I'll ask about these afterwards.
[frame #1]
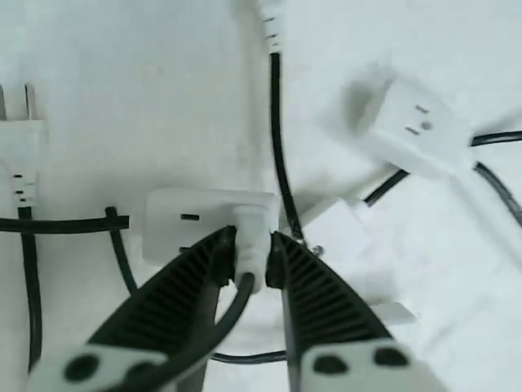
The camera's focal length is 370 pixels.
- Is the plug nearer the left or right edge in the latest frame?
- Right.
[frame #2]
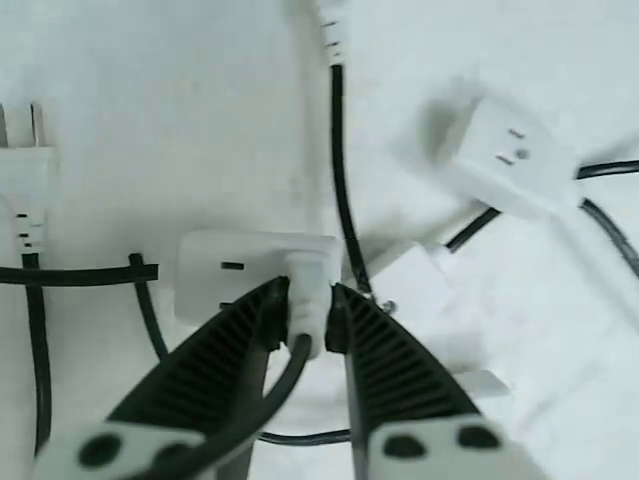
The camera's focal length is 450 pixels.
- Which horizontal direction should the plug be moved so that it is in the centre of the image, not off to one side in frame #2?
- Left.
